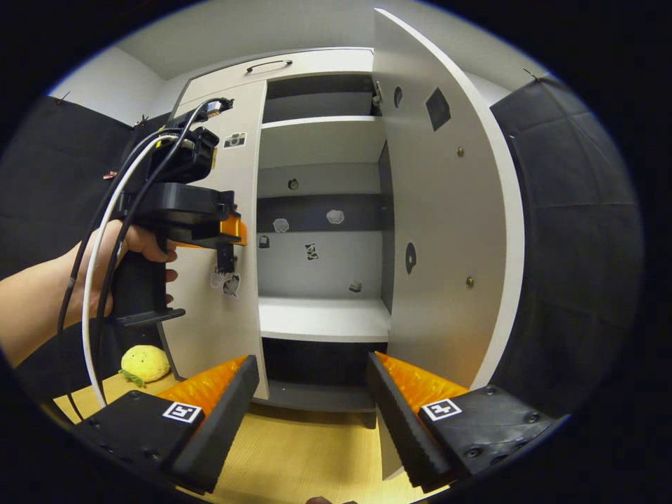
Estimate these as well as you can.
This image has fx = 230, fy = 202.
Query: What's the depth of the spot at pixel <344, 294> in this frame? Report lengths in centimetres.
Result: 62.5 cm.
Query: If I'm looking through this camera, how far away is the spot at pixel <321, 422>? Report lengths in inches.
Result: 16.2 in.
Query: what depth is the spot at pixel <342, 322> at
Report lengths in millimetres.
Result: 427 mm.
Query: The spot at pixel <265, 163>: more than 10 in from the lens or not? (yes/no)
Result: Yes.
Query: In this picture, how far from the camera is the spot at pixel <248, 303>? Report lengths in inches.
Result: 13.7 in.
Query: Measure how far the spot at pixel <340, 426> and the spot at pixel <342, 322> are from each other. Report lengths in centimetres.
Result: 33.4 cm.
